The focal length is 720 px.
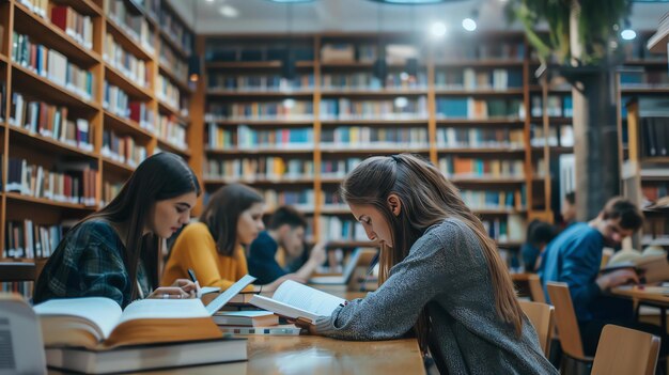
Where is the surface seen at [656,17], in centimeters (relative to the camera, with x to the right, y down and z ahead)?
(338, -178, 750)

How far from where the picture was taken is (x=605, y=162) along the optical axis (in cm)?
502

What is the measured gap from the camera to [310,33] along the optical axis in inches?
305

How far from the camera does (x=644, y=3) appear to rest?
23.2ft

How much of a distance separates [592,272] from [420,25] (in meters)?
4.82

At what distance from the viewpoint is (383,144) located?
7.61m

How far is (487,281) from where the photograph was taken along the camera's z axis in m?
1.54

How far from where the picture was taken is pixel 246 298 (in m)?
1.91

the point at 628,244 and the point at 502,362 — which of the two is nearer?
the point at 502,362

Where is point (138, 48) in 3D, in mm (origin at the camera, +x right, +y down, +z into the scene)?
(-1606, -1138, 5863)

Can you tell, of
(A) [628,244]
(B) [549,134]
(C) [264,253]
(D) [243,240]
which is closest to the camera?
(D) [243,240]

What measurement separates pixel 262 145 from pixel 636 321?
4.64 m

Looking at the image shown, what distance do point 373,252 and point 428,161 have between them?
3.09 m

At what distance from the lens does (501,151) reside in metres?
7.59

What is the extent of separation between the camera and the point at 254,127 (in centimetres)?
786

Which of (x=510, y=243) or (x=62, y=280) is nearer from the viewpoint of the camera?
(x=62, y=280)

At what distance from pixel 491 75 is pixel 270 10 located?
2.43m

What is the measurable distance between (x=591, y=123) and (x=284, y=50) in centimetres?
327

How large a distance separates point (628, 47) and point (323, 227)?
146 inches

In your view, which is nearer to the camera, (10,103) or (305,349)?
(305,349)

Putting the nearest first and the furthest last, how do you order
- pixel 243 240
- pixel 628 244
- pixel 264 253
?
pixel 243 240 → pixel 264 253 → pixel 628 244

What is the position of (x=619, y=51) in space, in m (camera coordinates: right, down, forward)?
(2.02, -0.96, 5.07)

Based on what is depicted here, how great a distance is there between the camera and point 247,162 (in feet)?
25.1
